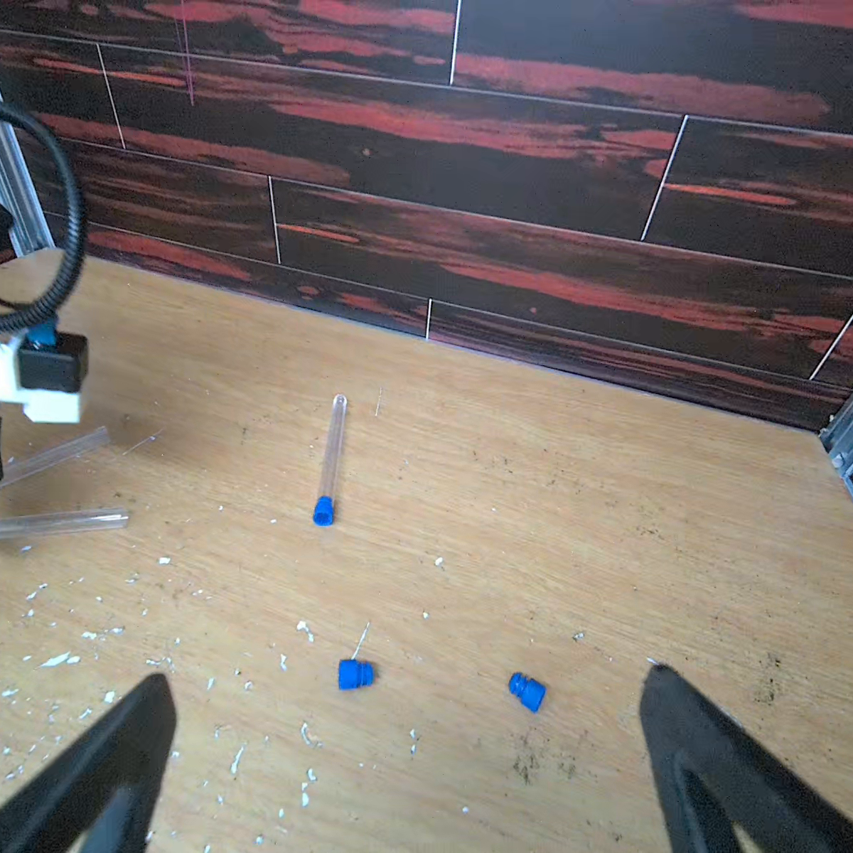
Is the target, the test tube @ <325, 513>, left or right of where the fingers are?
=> left
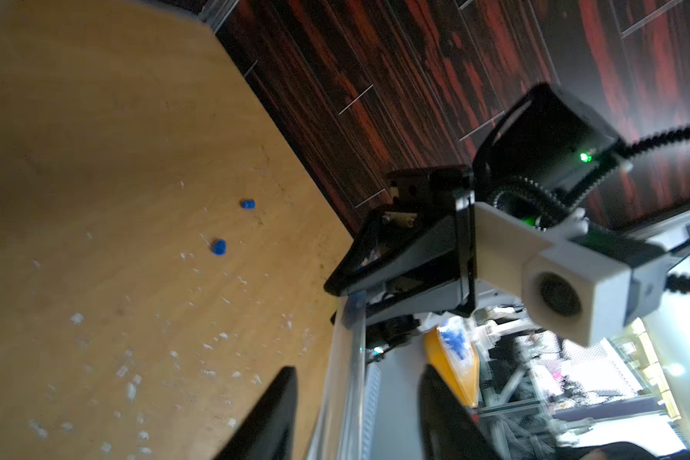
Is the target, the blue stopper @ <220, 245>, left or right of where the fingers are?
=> left
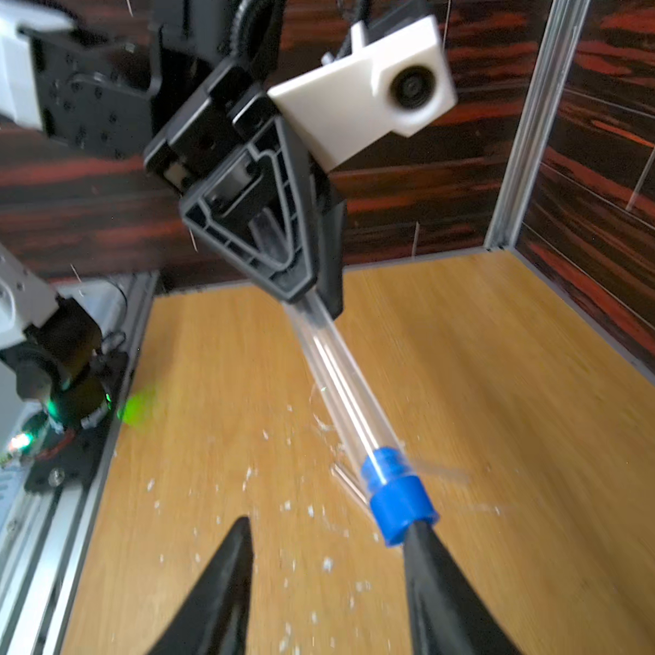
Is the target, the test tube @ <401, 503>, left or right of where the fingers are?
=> right
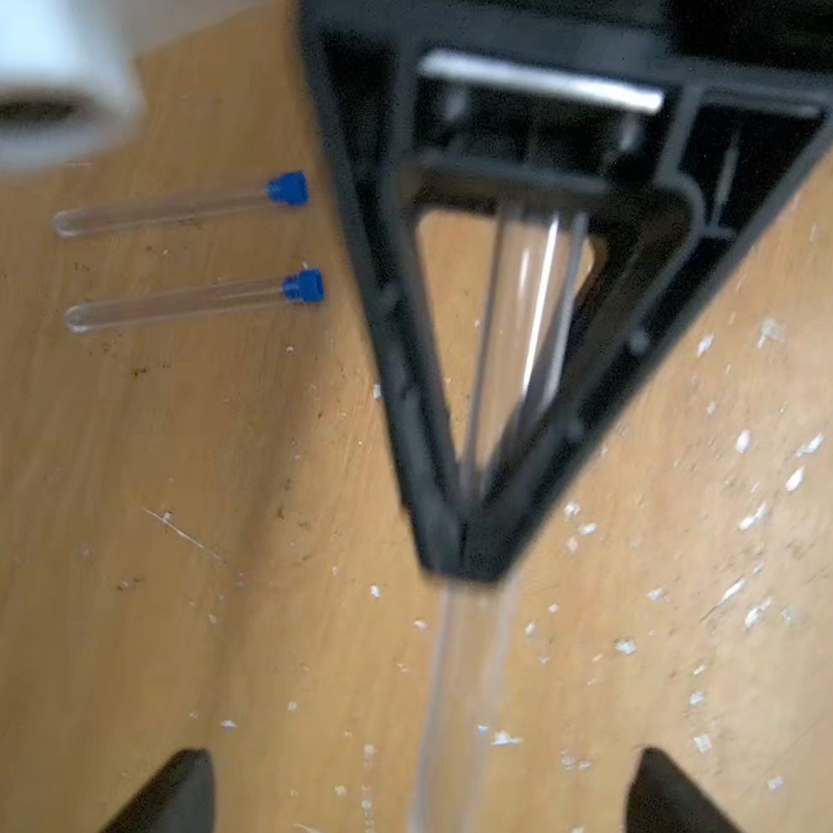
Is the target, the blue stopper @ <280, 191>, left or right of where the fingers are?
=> left
